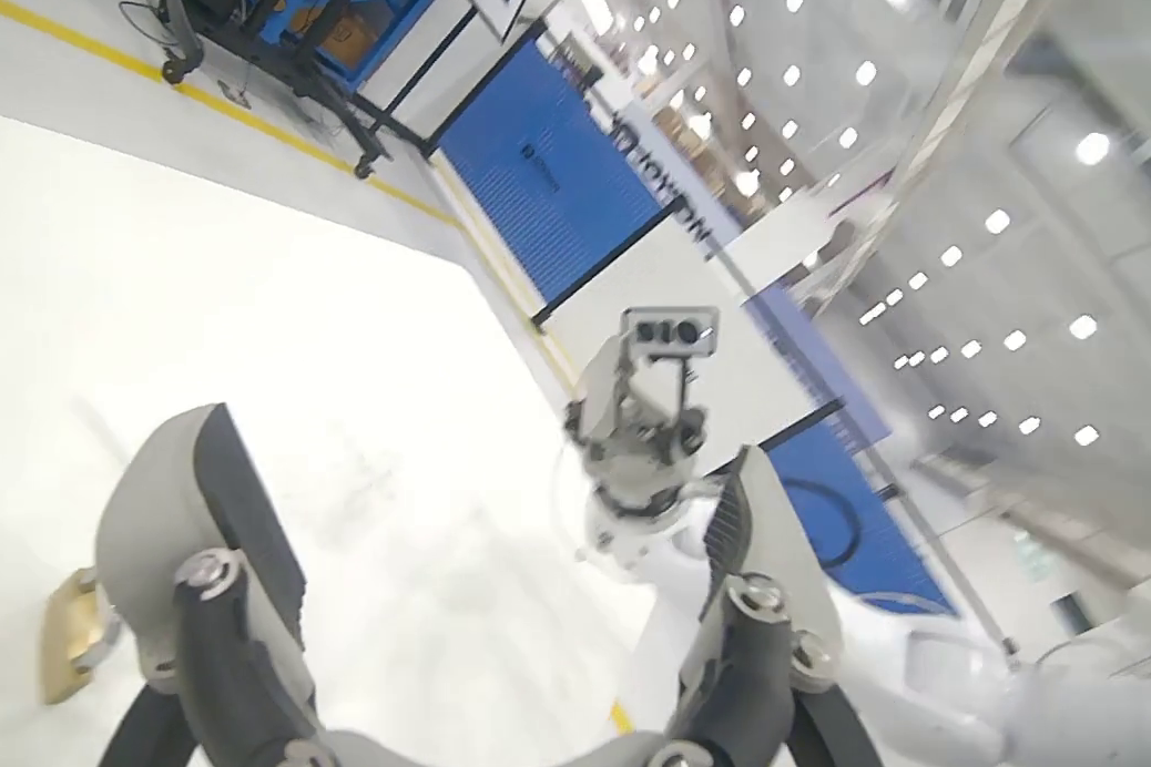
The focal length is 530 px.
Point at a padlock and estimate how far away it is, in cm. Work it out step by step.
Pixel: (73, 633)
Opposite edges: (80, 569), (80, 689)
Size in the image = 689 − 569 = 120 px
True size ≈ 4.6 cm
Distance = focal length × true size ÷ size in the image = 530 × 4.6 ÷ 120 = 20.3 cm
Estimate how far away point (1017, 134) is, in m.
3.30
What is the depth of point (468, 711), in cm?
37.5
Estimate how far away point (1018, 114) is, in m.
3.24
